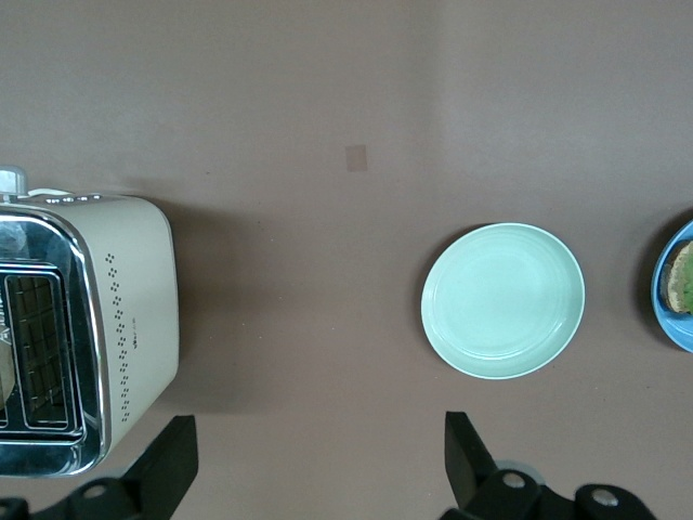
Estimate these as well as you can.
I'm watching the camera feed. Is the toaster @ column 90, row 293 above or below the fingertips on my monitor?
In the image, the toaster @ column 90, row 293 is above the fingertips.
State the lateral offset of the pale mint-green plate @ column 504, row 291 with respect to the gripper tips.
It comes to 20 centimeters right.
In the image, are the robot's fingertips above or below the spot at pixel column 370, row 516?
In the image, the robot's fingertips are above the spot at pixel column 370, row 516.
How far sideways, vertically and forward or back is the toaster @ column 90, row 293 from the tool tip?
Approximately 21 centimeters left, 2 centimeters up and 18 centimeters forward.
